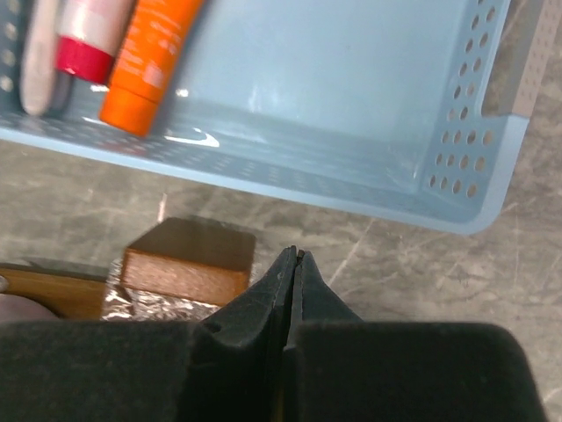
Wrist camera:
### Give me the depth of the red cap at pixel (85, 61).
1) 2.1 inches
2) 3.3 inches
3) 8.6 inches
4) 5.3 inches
3

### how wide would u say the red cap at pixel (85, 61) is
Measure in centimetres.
1.9 centimetres

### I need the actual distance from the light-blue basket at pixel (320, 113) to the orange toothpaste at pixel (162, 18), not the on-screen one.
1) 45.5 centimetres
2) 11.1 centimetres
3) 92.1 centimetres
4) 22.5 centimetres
2

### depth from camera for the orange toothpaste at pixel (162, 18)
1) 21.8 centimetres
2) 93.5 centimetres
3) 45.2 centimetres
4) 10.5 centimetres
1

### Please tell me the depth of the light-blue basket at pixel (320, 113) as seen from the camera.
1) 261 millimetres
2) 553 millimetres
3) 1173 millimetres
1

